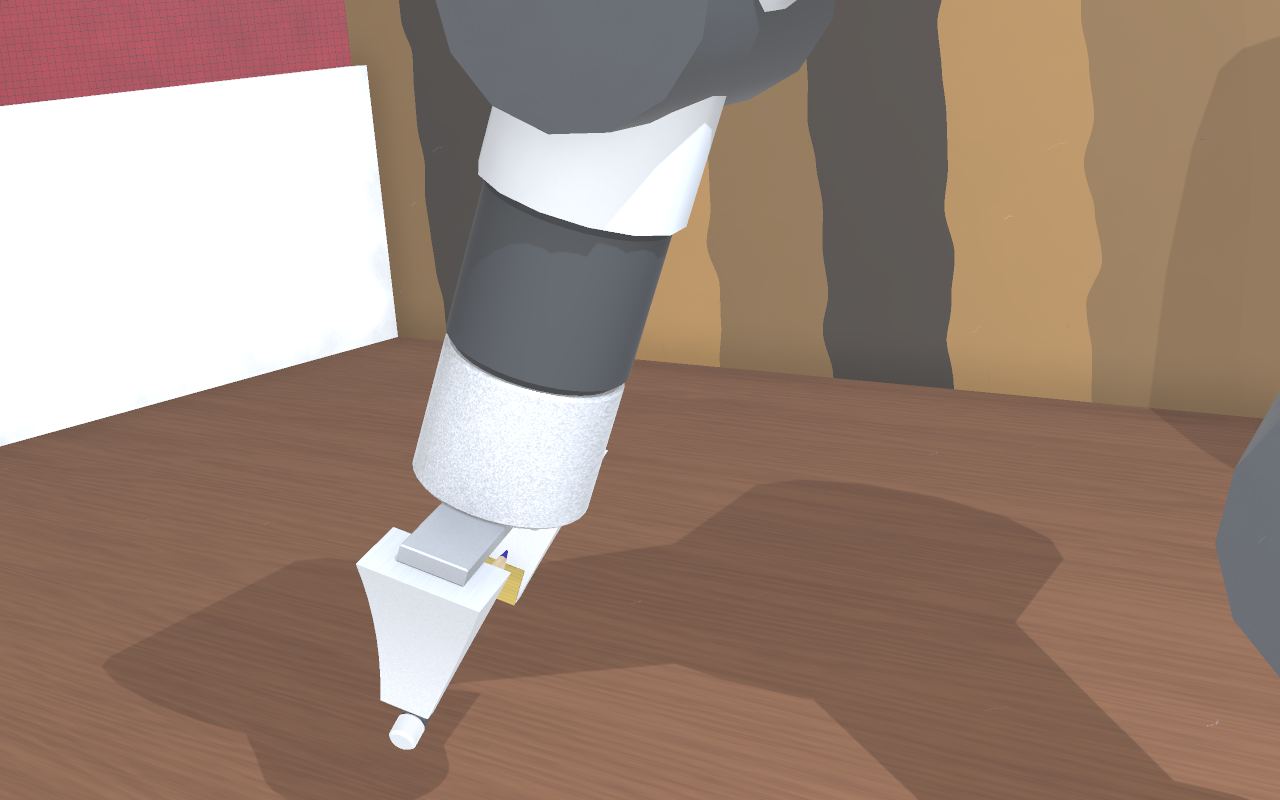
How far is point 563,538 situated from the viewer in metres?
0.991

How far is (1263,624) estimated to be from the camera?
411 millimetres

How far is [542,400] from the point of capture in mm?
522

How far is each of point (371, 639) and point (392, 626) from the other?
34.1cm

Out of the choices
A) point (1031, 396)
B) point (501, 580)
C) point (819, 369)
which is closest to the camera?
point (501, 580)

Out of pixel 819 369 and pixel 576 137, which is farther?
pixel 819 369

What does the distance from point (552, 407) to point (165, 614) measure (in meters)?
0.469

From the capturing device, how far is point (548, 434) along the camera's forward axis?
0.527 m

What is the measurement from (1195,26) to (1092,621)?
463 millimetres

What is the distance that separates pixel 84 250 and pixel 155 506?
333 millimetres

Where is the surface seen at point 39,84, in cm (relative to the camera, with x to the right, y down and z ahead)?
(-77.7, -40.8, 223.1)

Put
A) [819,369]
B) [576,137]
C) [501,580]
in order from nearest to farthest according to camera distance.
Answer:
[576,137] → [501,580] → [819,369]

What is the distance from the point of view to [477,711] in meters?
0.760

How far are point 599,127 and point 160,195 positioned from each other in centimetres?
103.1

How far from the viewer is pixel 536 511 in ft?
1.766

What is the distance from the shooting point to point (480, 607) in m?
0.501

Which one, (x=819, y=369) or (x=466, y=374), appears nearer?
(x=466, y=374)

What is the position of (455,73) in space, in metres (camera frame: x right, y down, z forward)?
(-0.161, -0.286, 1.509)

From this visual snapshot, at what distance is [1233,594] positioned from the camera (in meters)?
0.413

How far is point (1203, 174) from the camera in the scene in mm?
1105

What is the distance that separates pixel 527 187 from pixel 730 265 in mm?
875

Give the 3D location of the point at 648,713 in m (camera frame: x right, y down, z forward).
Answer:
(0.004, 0.135, 0.743)
